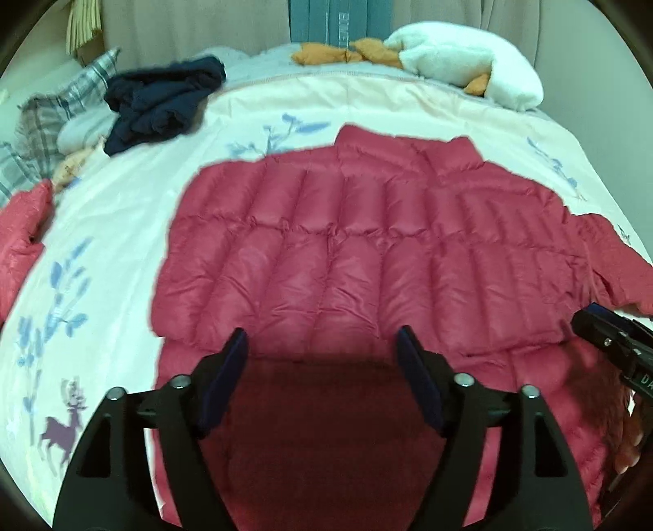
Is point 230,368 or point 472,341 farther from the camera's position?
point 472,341

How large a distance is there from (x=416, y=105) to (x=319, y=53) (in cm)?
40.0

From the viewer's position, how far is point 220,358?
0.088 m

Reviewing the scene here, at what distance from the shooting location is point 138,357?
5.57 inches

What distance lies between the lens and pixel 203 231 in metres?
0.155

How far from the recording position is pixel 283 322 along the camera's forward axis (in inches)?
5.15

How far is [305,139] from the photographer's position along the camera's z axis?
13.03 inches

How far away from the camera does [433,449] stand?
90mm

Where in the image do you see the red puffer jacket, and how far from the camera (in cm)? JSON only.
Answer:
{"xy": [367, 253], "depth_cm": 15.2}

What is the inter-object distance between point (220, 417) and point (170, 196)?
0.914ft

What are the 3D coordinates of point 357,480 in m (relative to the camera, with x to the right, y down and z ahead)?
(0.016, 0.099, 0.084)

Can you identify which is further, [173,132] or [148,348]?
[173,132]

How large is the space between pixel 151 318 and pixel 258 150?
0.266m

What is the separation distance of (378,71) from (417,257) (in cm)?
49.1

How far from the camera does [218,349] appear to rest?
0.126 meters

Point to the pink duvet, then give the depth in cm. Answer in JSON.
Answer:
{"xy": [234, 252], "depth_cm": 15.0}

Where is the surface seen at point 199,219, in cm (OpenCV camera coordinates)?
(-8.7, -3.2, 15.9)

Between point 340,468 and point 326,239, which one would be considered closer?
point 340,468

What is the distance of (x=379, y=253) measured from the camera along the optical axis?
0.152 meters
